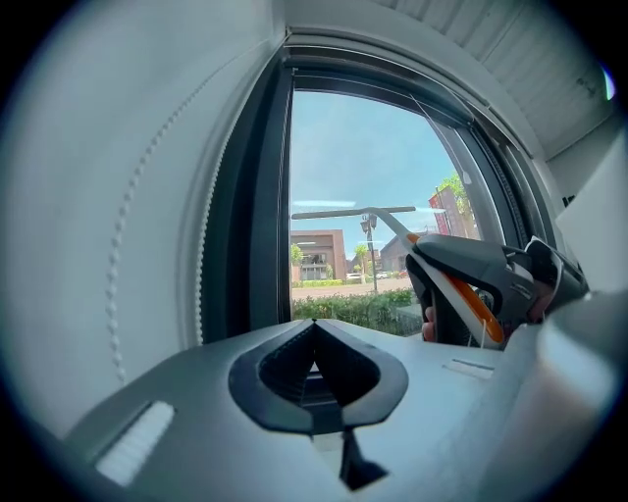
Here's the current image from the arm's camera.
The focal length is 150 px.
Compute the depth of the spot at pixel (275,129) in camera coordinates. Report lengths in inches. Looks like 7.6 in.
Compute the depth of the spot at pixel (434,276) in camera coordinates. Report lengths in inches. Looks like 3.9 in.
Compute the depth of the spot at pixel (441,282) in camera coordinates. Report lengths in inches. Looks like 3.7 in.
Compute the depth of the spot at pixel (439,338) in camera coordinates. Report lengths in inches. Looks like 3.3 in.
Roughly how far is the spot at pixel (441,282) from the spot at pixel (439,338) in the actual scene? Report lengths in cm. approx 4.5 cm
